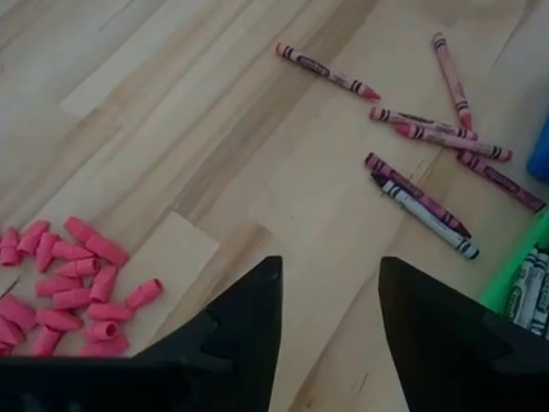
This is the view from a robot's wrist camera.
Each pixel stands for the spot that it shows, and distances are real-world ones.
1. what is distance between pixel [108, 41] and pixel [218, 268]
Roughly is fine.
20 cm.
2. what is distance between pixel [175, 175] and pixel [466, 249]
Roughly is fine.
21 cm.
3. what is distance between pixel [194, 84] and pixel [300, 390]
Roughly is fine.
23 cm.
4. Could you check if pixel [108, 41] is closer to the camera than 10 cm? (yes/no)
No.
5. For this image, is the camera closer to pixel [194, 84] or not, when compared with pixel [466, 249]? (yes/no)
No.
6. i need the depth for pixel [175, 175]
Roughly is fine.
29 cm.
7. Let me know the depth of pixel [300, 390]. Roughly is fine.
25 cm.
